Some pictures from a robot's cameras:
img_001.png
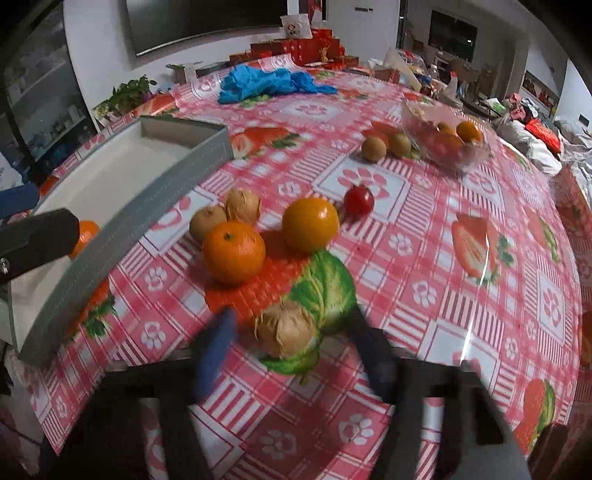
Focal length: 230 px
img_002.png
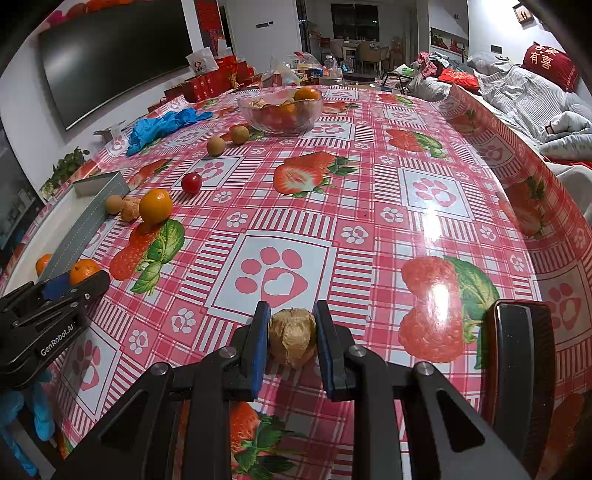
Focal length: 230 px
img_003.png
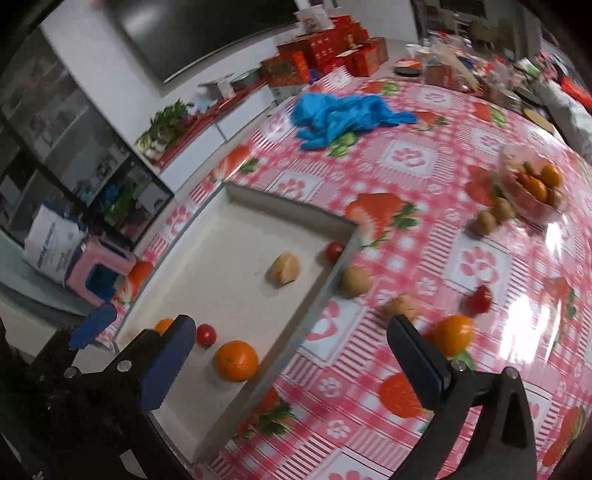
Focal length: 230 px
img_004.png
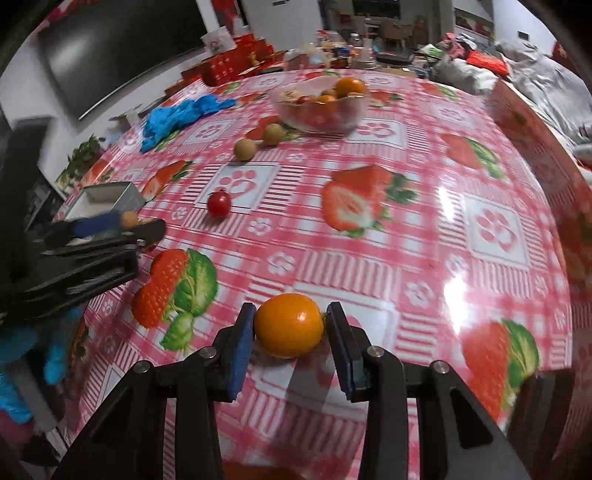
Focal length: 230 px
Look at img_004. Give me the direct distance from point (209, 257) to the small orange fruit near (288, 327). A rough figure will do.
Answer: About 10 cm
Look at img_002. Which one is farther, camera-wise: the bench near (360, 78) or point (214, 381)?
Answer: The bench near (360, 78)
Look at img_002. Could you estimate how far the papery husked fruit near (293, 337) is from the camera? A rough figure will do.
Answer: About 10 cm
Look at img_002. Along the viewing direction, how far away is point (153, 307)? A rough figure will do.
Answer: About 14 cm
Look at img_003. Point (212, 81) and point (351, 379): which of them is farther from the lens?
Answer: Point (212, 81)
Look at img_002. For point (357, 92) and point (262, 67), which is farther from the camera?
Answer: Point (262, 67)
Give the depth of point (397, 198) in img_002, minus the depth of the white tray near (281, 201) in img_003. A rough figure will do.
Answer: -7 cm
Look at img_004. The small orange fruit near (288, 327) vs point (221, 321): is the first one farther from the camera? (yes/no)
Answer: No
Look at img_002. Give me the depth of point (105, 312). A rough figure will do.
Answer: About 14 cm
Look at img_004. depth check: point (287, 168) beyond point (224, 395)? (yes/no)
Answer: Yes
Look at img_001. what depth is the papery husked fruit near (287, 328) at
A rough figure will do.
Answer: About 10 cm
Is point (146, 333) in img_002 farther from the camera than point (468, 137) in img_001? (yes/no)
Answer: No
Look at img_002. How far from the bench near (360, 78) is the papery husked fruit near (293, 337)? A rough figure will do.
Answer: About 80 cm
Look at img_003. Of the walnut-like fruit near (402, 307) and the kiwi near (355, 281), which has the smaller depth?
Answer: The walnut-like fruit
